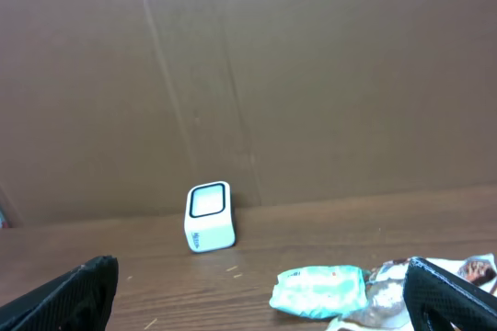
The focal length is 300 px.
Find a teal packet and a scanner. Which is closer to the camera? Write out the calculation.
Teal packet: at (321, 289), depth ≈ 39.0 cm
Scanner: at (210, 216), depth ≈ 56.2 cm
Depths: 39.0 < 56.2
Closer to the camera: teal packet
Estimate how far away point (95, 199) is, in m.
0.805
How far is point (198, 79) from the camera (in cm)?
61.6
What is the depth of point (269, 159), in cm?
65.1
